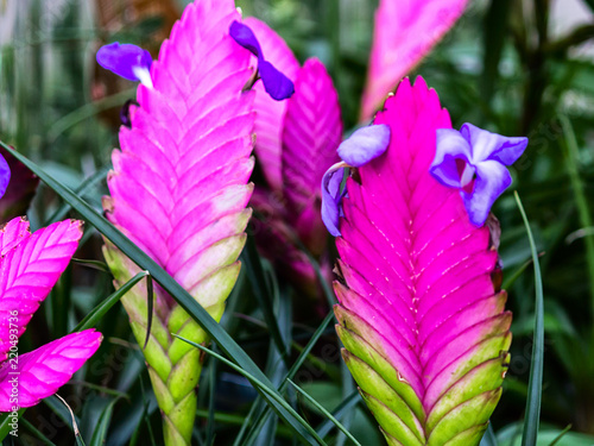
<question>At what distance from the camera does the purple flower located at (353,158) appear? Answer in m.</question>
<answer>0.256 m</answer>
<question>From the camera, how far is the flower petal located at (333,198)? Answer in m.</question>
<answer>0.274 m</answer>
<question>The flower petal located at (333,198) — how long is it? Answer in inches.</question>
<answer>0.8 in</answer>
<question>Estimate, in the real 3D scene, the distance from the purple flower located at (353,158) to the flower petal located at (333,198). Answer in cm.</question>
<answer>2.1 cm</answer>
